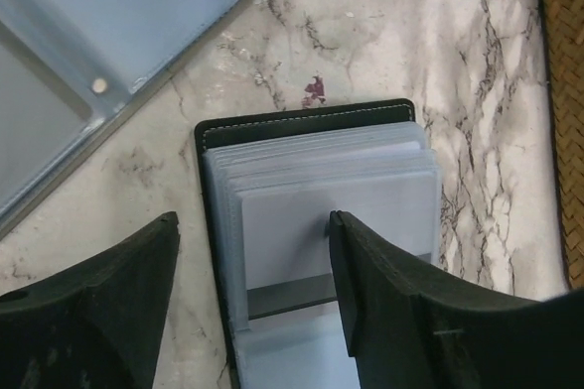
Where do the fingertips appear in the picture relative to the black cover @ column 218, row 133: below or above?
The fingertips appear below the black cover @ column 218, row 133 in the picture.

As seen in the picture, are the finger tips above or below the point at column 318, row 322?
In the picture, the finger tips are above the point at column 318, row 322.

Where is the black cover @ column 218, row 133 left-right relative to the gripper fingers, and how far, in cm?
1.4 centimeters to the left to line up with the black cover @ column 218, row 133.

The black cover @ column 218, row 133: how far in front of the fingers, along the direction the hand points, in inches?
Roughly 1.1 inches.

